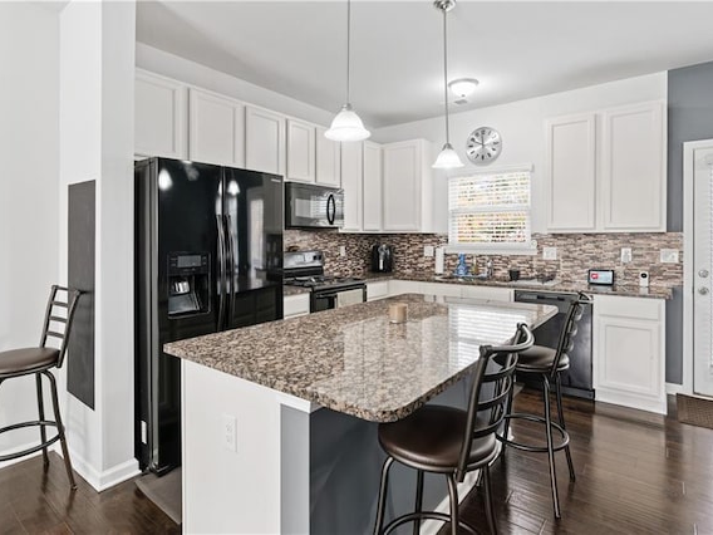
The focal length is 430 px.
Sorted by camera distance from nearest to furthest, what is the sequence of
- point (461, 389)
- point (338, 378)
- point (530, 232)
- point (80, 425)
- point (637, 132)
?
point (338, 378)
point (461, 389)
point (80, 425)
point (637, 132)
point (530, 232)

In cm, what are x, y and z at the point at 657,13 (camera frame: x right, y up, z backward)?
(188, 159, -270)

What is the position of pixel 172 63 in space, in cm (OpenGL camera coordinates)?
(-144, 160, -338)

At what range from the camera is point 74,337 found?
8.38ft

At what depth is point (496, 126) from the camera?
451cm

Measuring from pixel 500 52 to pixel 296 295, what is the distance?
243 centimetres

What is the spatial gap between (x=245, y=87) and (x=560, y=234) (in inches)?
129

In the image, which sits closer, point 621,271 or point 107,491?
point 107,491

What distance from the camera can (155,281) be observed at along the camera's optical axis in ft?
7.86

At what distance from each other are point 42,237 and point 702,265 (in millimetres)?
4835

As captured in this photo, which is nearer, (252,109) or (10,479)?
(10,479)

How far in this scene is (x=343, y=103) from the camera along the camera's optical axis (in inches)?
176

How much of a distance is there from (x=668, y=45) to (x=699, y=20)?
36 centimetres

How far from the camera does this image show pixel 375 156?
4.91 m

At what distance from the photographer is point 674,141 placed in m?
3.61

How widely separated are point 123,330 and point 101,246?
0.48m

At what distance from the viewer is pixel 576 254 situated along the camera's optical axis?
4090 millimetres

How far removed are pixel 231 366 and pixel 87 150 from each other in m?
1.82

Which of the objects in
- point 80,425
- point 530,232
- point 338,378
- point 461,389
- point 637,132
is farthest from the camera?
point 530,232

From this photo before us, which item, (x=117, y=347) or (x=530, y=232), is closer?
(x=117, y=347)

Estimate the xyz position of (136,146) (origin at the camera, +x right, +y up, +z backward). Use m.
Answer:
(-1.45, 0.80, -2.84)

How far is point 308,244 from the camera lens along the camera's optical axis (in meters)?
4.52

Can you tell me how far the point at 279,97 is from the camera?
4.25m
